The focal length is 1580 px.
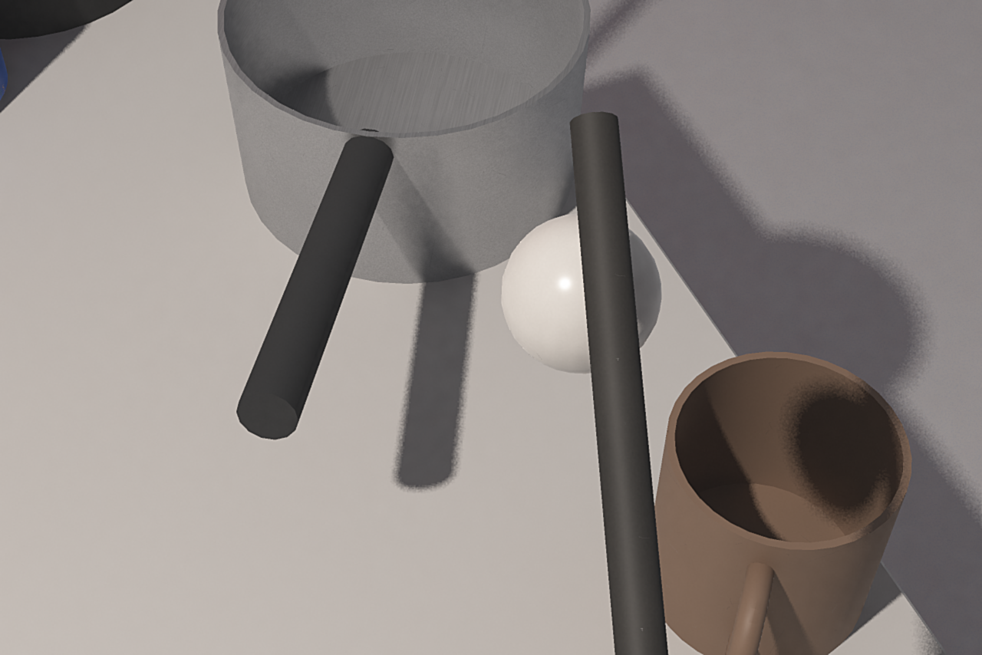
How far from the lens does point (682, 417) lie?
1.951 ft

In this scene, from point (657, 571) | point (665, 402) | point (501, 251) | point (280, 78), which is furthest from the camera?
point (280, 78)

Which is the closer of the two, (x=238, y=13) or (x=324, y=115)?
(x=238, y=13)

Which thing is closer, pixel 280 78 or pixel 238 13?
pixel 238 13

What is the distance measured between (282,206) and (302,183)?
29 mm

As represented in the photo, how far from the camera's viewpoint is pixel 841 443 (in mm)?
621

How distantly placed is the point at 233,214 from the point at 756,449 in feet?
0.931

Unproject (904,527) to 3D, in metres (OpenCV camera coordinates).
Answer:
(0.406, 0.196, 1.551)

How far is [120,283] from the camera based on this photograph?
29.07 inches

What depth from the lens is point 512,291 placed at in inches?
15.08

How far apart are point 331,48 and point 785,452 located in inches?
13.18

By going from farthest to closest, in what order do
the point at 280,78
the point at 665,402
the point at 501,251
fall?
1. the point at 280,78
2. the point at 501,251
3. the point at 665,402

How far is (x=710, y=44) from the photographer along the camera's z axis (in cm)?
202.0

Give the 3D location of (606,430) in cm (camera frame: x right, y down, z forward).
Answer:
(2.5, 2.2, 33.7)

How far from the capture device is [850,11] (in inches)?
81.42

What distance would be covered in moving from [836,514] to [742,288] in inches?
44.02

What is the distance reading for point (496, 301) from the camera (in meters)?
0.734

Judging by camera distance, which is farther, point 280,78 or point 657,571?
point 280,78

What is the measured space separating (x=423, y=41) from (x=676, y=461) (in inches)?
13.72

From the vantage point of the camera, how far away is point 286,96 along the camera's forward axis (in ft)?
2.683

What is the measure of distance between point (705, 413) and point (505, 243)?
0.165 metres

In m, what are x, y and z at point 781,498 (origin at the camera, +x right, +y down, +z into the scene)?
(0.121, 0.071, 0.660)

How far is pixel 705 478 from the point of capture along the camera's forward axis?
65.4 cm
